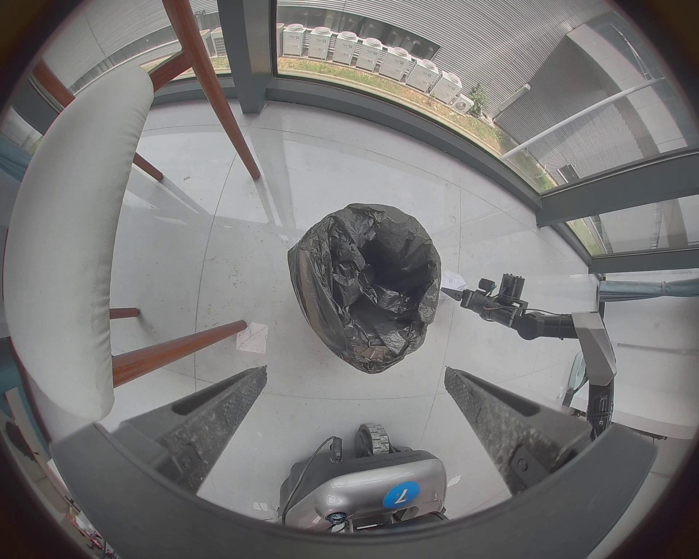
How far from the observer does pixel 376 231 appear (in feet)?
0.894

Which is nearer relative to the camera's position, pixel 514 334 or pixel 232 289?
pixel 232 289

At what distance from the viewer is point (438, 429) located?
595mm

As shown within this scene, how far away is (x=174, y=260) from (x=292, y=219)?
0.364 m

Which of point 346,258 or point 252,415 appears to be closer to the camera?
point 346,258

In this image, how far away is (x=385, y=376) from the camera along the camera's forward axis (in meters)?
0.547

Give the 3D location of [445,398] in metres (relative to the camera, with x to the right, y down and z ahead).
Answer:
(0.379, 0.460, 0.601)

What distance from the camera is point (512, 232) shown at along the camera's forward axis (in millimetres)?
700

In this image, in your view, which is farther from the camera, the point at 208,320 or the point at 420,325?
the point at 208,320

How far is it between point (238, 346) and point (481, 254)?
888mm

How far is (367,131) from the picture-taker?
55.0 cm

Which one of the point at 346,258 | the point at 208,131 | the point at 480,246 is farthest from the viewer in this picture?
the point at 480,246

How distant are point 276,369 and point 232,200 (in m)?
0.488

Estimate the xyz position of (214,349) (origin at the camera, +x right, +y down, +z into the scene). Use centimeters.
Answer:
(-36.8, 19.5, 44.0)

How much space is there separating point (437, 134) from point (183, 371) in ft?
3.798

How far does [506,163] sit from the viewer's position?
0.652 meters

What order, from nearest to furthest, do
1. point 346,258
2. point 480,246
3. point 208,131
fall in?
point 346,258, point 208,131, point 480,246

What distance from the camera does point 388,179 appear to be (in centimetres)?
56.3

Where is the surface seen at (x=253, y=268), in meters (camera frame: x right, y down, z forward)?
(-0.248, -0.028, 0.471)

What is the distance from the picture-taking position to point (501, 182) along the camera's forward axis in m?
0.670

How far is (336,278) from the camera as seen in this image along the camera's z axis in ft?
0.865

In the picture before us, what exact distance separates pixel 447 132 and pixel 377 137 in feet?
0.966

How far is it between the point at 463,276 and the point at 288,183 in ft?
2.170
